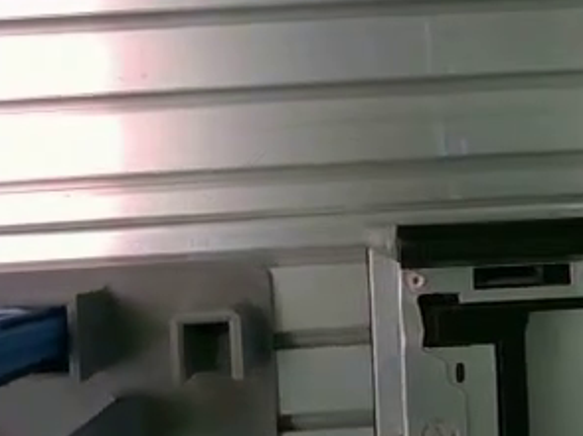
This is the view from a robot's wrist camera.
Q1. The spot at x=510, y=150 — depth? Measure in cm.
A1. Approximately 37.4cm.

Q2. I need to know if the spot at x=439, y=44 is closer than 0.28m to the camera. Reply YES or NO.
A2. NO.

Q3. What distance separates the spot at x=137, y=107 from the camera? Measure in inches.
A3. Approximately 15.1in.

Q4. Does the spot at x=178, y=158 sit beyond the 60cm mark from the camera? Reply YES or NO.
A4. NO.

